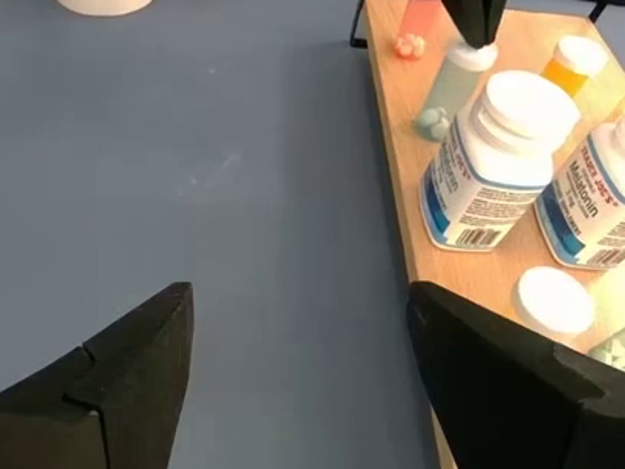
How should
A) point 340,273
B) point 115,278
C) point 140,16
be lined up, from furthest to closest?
point 140,16, point 340,273, point 115,278

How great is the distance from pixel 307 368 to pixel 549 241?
0.145m

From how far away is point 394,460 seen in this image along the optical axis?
0.803ft

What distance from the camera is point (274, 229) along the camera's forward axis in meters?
0.312

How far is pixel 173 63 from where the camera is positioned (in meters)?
0.388

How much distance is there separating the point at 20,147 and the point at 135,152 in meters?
0.076

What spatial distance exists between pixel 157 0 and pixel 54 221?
25.2cm

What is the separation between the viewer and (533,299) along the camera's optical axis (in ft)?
0.609

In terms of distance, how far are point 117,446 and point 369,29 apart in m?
0.374

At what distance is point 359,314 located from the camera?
28.7 cm

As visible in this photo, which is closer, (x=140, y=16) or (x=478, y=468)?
(x=478, y=468)

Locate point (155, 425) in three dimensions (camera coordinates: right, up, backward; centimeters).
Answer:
(-2.5, -3.0, -7.7)

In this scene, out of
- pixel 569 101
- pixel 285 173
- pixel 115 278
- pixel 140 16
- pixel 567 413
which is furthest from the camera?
pixel 140 16

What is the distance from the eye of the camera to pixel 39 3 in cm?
40.7

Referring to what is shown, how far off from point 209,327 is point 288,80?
22.1 centimetres

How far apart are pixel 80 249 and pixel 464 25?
0.245 metres

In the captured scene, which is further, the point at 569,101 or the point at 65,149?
the point at 65,149

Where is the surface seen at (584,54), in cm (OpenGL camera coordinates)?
(14.9, 10.0, -28.6)

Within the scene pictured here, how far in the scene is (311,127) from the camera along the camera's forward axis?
37.0 cm

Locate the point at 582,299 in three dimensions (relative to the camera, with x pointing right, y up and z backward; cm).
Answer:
(9.7, -2.3, -18.9)

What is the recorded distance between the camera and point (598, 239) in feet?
0.841

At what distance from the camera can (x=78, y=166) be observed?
313mm

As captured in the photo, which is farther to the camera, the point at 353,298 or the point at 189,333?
the point at 353,298
